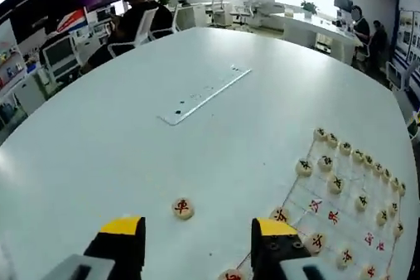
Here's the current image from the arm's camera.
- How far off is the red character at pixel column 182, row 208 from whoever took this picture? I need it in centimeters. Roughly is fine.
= 21
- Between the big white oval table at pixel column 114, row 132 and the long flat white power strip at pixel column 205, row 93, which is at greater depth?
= long flat white power strip
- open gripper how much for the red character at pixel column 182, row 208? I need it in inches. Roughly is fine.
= 1
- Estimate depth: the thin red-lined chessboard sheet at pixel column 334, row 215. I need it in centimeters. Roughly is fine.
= 17
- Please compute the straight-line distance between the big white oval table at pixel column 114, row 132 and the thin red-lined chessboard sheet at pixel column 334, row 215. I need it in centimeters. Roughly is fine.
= 41
